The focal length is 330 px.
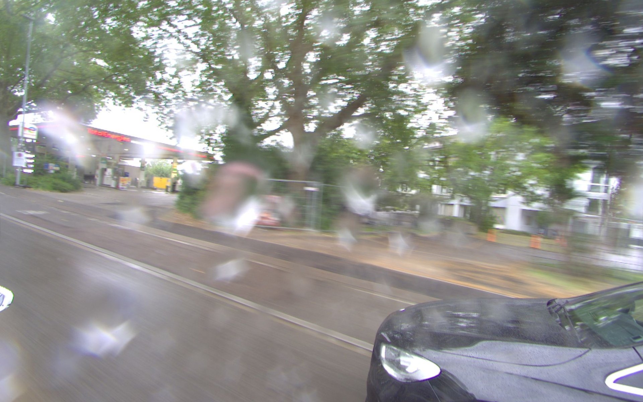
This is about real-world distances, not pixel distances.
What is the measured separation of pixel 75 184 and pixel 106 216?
52.2 feet

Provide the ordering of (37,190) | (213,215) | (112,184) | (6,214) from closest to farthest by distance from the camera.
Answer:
(6,214), (213,215), (37,190), (112,184)

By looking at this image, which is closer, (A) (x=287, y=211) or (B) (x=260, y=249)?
(B) (x=260, y=249)

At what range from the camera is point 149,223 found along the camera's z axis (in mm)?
11874

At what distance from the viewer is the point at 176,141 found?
101 feet

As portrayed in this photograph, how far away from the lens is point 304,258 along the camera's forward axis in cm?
832

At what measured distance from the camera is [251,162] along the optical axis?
15743mm

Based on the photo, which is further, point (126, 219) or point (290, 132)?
point (290, 132)

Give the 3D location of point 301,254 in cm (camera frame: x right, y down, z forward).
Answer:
(-57, 112, 875)

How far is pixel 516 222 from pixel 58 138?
53.8 meters

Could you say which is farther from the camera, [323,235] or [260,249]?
[323,235]

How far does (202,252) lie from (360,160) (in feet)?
131

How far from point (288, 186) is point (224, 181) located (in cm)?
272

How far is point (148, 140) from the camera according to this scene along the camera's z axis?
37.7 meters

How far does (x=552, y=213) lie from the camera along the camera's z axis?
9126 mm

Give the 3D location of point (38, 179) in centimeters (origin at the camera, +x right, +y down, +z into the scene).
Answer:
(-1920, -198, 2232)

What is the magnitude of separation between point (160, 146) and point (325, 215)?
31.5 m

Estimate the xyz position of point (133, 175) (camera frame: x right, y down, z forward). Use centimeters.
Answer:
(-3436, -597, 6000)

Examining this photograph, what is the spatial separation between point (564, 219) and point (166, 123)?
32.9 m

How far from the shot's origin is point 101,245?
758 cm

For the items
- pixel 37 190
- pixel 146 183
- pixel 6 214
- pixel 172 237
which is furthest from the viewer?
pixel 146 183

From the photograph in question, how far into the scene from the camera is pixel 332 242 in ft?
37.5

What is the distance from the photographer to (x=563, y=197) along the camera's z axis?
8.70 m
